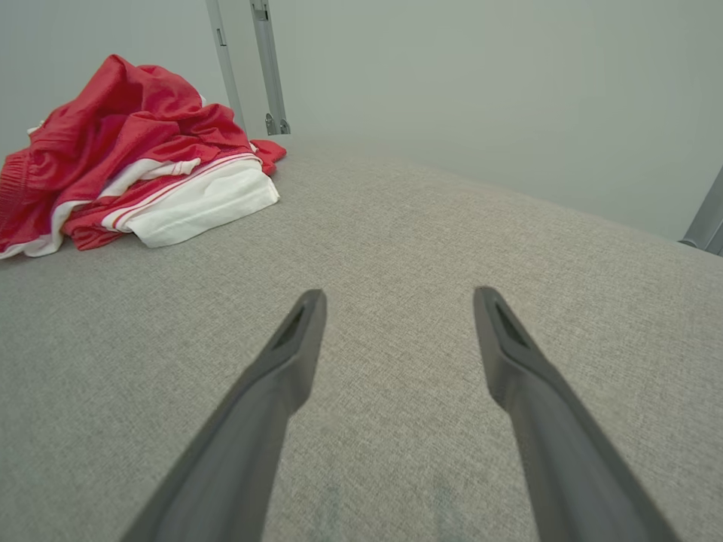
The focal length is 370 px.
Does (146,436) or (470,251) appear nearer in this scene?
(146,436)

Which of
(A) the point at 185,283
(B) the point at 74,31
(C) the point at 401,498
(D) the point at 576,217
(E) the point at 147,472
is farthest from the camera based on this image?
(B) the point at 74,31

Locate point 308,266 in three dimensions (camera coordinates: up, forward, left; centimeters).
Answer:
(0.3, 29.2, 4.1)

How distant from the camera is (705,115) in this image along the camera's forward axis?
45.9 centimetres

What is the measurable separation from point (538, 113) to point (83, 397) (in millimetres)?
687

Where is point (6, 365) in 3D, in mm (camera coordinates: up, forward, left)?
(-63, 254, 237)

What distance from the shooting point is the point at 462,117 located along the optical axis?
70.5 centimetres

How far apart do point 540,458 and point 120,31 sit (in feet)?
3.23

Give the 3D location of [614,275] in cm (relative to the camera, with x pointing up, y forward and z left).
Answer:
(-0.4, 26.7, -19.0)

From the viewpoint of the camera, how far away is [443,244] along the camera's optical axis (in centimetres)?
30.5

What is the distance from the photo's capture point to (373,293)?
262 mm

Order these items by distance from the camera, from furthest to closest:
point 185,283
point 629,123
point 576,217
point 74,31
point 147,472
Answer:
point 74,31
point 629,123
point 576,217
point 185,283
point 147,472

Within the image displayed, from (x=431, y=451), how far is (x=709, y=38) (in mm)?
606

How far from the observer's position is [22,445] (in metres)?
0.21

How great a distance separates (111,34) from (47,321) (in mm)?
722

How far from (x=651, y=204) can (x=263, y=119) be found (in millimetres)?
1000

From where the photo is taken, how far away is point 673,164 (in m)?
0.51

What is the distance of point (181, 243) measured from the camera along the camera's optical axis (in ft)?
1.09

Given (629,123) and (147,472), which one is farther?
(629,123)

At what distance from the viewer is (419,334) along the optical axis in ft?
0.76

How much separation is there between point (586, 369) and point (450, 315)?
8.3 cm

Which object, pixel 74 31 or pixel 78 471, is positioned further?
pixel 74 31

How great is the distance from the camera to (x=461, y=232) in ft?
1.05
